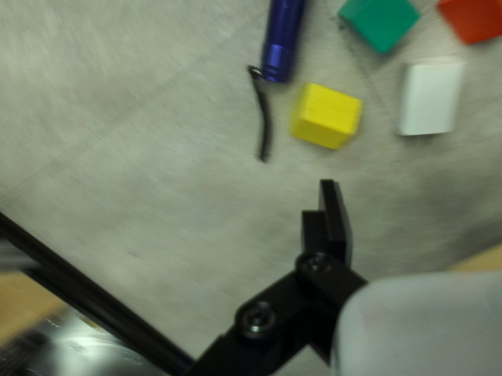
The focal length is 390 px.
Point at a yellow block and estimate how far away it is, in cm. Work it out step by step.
Position in the image: (327, 117)
Edge pixels: (316, 144), (335, 90)
Apparent span = √((335 − 316)² + (144 − 90)²) = 57 px
Physical span ≈ 4.1 cm
Distance from the camera = focal length × physical span ÷ apparent span = 390 × 4.1 ÷ 57 = 28.1 cm
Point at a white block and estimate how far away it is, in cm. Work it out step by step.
Position in the image: (431, 99)
Edge pixels: (426, 134), (436, 57)
Apparent span = √((436 − 426)² + (134 − 57)²) = 78 px
Physical span ≈ 5.6 cm
Distance from the camera = focal length × physical span ÷ apparent span = 390 × 5.6 ÷ 78 = 28.0 cm
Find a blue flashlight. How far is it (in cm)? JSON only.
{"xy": [282, 34], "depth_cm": 25.1}
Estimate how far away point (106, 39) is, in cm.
26.2
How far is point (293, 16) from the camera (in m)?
0.245
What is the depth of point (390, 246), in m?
0.383
